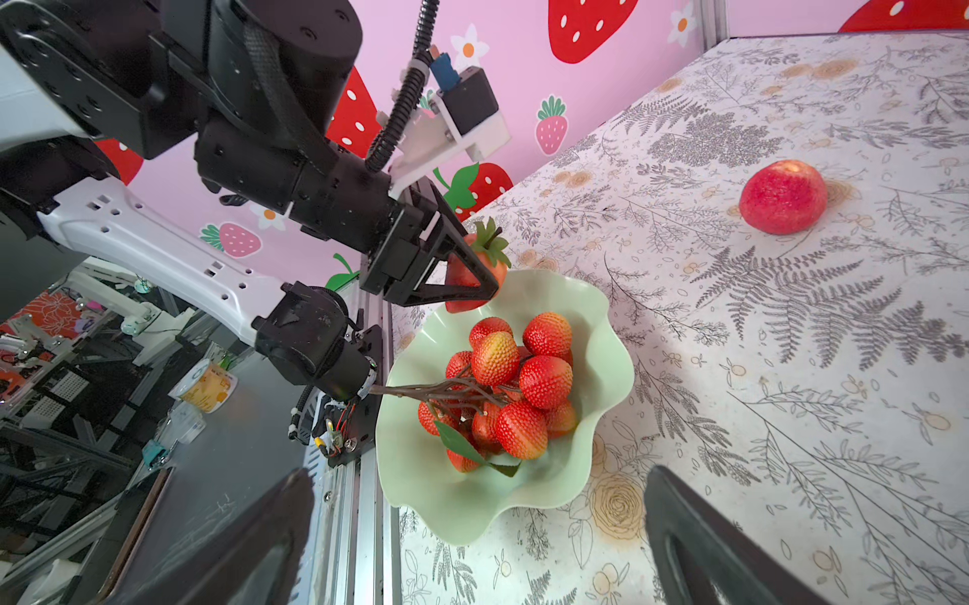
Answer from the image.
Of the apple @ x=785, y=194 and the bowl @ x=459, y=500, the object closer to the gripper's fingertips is the bowl.
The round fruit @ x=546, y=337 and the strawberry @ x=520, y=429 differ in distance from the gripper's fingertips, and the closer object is the strawberry.
